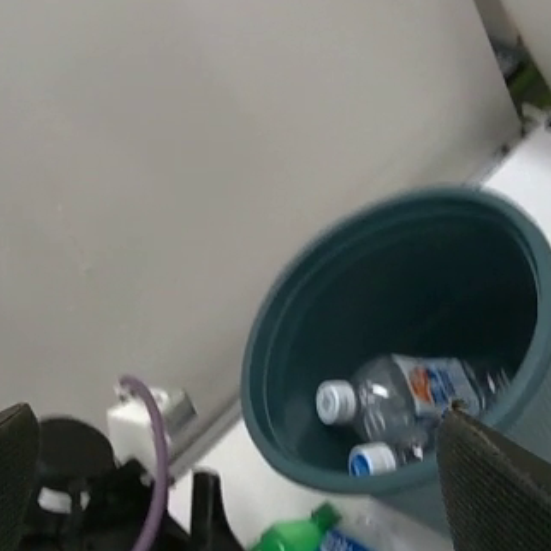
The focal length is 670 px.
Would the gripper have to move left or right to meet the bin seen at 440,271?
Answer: right
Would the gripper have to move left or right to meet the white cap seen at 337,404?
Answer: right
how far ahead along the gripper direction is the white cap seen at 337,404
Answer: 20.4 cm
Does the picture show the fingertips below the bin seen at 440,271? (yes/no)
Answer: yes
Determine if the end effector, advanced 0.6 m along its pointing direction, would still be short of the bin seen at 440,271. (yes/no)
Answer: no
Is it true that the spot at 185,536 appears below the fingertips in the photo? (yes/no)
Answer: yes
